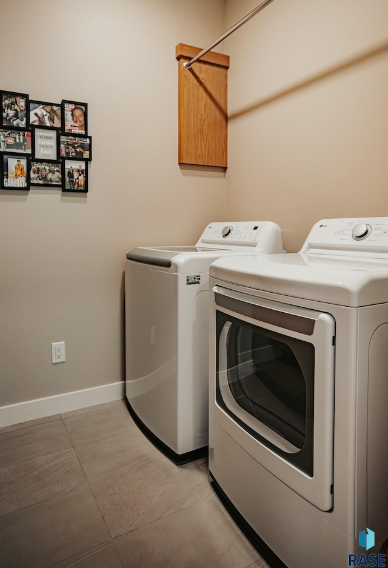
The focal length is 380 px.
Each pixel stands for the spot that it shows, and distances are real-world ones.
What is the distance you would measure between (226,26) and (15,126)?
1.52 m

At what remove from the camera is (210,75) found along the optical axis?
7.95 ft

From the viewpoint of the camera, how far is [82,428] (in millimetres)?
1968

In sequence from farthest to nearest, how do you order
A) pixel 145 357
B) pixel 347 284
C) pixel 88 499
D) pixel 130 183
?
pixel 130 183, pixel 145 357, pixel 88 499, pixel 347 284

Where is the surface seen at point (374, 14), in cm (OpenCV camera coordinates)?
(73, -109, 155)

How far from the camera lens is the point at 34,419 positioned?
6.77 ft

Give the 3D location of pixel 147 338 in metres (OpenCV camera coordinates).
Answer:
(-0.23, 0.26, 1.86)

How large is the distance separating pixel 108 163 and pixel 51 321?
36.6 inches

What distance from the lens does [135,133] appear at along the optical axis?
7.32 ft

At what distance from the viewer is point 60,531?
129 centimetres

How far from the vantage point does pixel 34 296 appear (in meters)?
2.03

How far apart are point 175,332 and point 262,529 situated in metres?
0.75

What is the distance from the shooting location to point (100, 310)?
2.22 metres

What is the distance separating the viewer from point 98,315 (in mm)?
2217

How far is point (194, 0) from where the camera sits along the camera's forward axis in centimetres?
235

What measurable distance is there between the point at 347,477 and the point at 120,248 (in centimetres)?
169

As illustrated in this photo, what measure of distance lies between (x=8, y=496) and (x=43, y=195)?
4.54 ft

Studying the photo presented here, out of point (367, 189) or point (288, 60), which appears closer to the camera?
point (367, 189)

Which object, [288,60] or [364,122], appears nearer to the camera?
[364,122]

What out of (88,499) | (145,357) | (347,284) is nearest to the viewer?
(347,284)

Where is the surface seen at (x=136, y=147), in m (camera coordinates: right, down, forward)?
(-0.34, -0.80, 2.24)

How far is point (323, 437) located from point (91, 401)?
161 centimetres

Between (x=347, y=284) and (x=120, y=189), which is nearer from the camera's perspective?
(x=347, y=284)
